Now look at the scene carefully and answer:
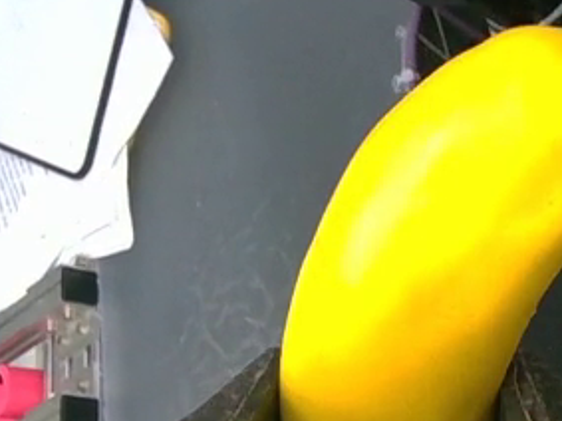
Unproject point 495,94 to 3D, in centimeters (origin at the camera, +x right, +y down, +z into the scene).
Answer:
(2.8, -1.5, 11.1)

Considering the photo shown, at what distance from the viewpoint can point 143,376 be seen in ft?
2.143

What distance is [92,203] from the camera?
0.756 m

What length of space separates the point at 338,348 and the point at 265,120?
499 millimetres

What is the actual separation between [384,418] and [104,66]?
693 millimetres

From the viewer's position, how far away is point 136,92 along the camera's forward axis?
0.734 metres

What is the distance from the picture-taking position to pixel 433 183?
0.110m

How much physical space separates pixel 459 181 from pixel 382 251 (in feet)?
0.044

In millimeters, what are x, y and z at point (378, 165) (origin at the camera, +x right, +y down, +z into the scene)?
(13, -6, 114)

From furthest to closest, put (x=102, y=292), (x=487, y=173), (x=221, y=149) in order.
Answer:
1. (x=102, y=292)
2. (x=221, y=149)
3. (x=487, y=173)

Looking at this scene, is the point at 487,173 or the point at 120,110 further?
the point at 120,110

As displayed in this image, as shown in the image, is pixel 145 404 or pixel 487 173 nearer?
pixel 487 173

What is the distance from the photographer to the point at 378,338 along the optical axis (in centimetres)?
11.2

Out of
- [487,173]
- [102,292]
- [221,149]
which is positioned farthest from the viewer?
[102,292]

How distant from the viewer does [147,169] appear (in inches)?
28.21

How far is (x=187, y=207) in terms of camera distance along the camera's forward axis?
65.9 centimetres

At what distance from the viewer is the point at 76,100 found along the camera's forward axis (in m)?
0.797

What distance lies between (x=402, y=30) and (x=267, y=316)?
197mm

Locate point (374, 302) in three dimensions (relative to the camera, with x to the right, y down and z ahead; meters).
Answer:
(0.012, 0.012, 0.111)

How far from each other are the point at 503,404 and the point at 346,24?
47.4cm

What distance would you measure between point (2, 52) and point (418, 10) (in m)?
0.544

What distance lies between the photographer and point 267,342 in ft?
1.807
